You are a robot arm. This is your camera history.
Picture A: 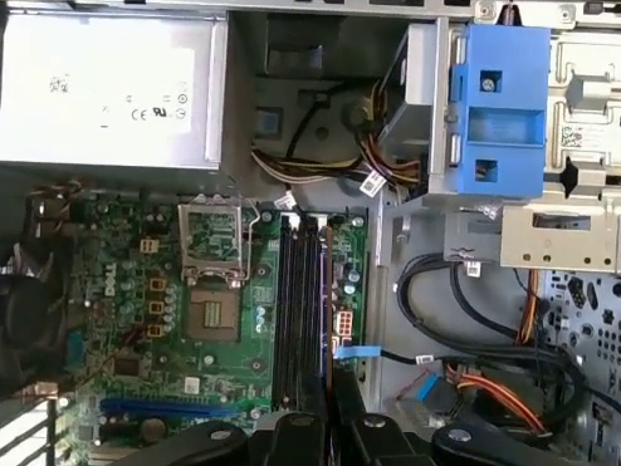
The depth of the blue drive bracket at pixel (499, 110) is 24 cm.
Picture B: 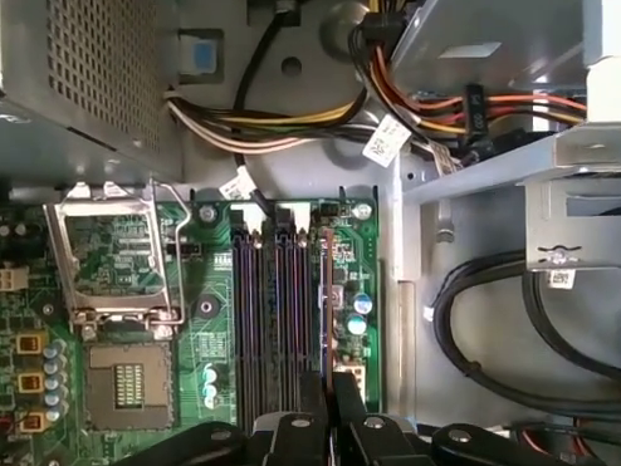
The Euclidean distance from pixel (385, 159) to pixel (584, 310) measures 13 cm.
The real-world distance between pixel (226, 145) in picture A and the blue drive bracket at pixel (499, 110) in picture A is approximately 14 cm.
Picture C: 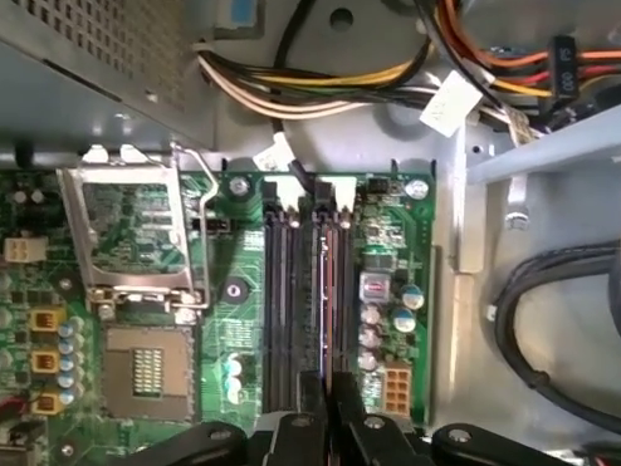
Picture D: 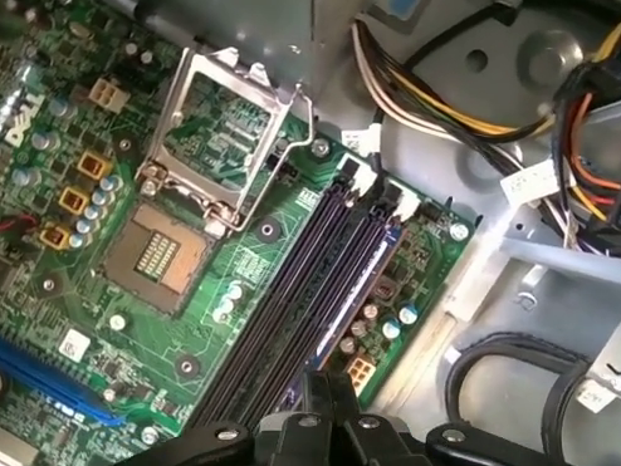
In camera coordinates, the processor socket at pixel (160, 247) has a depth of 22 cm.
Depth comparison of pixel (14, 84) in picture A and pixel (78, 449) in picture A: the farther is pixel (78, 449) in picture A.
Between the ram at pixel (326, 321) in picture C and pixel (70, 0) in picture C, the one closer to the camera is pixel (70, 0) in picture C.
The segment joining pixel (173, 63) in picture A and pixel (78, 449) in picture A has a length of 32 cm.
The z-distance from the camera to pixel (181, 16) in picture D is 20 cm.
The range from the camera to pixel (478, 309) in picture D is 24 cm.
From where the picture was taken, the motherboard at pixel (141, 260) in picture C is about 21 cm away.
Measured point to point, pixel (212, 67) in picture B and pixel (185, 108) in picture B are 4 cm apart.
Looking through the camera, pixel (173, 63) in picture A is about 25 cm away.
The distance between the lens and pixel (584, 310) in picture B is 25 cm.
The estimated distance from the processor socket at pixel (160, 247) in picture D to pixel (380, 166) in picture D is 10 cm.
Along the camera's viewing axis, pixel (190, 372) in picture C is 21 cm out.
